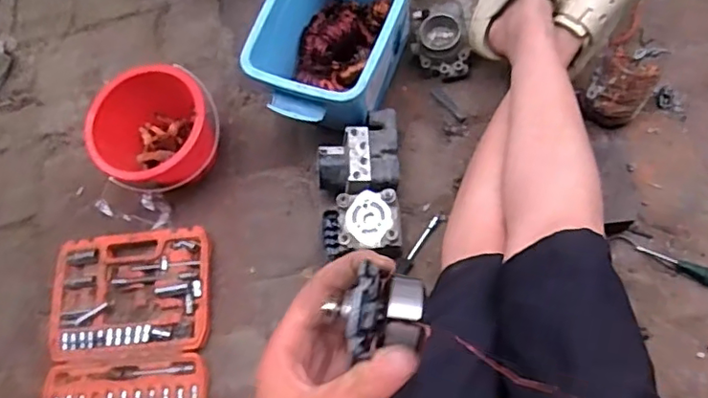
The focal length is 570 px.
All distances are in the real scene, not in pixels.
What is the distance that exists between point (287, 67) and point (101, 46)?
0.391 metres

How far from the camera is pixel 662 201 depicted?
31.04 inches

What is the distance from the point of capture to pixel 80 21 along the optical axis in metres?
1.097

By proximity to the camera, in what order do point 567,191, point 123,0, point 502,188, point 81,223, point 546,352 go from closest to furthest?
point 546,352, point 567,191, point 502,188, point 81,223, point 123,0

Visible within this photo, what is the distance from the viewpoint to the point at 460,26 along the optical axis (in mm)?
889

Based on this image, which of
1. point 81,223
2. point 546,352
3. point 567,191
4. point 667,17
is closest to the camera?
point 546,352

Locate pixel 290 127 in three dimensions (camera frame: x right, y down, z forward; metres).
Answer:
(-0.100, -0.114, 0.945)

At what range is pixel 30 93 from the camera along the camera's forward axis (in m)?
1.067

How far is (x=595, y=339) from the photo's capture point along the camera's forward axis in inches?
18.82

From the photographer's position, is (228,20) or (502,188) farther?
(228,20)

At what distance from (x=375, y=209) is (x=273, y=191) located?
20.8 cm

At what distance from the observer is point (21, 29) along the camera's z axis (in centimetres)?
111.5

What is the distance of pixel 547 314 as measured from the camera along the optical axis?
0.513m

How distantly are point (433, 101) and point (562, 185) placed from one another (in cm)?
37.1

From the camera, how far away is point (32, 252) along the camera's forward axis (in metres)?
0.970

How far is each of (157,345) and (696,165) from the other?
820 mm

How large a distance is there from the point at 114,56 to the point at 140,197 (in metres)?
0.301

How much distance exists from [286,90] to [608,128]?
472 millimetres

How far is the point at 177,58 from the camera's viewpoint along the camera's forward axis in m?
1.042

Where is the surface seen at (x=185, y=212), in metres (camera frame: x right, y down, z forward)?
(-0.269, 0.024, 0.947)

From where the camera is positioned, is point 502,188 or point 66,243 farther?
point 66,243

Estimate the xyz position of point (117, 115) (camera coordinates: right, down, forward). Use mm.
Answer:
(-353, -124, 901)

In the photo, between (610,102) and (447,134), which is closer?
(610,102)
